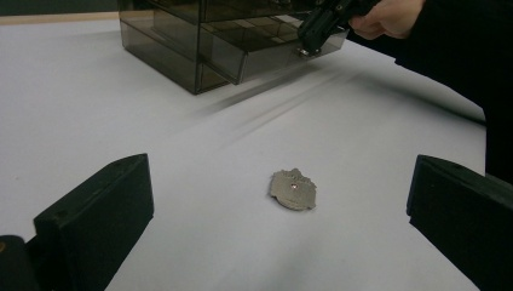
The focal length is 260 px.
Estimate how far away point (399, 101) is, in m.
0.372
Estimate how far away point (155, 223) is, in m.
0.154
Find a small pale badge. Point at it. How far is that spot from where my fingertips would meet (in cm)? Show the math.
Where the fingertips would meet: pixel (280, 160), depth ~ 11.2 cm
Small pale badge: pixel (293, 188), depth ~ 19.6 cm
Forward = object depth - fingertip depth = 19.6 - 11.2 = 8.4 cm
Right of the fingertips ~ 1.8 cm
Down from the fingertips ~ 2.6 cm
Total distance = sqrt(forward**2 + right**2 + down**2) = sqrt(8.4**2 + 1.8**2 + 2.6**2) = 9.0 cm
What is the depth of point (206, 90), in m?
0.281
